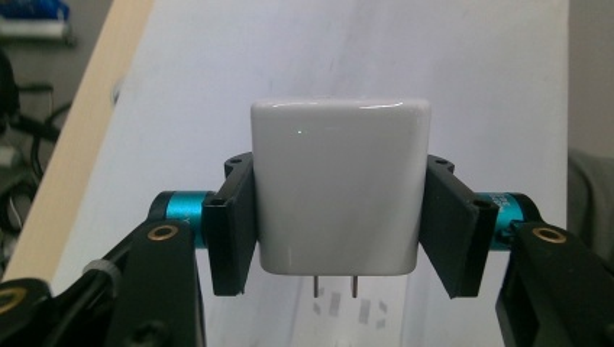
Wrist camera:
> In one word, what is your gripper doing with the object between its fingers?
Holding
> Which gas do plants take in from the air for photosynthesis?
Carbon dioxide
> Can you tell how far the spot at pixel (343, 302) is from the camera in mm? Leave out the unit.
264
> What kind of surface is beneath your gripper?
It's a flat, white surface with a light wood-coloured edge on the left.
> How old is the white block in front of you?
Can't tell from a photo.
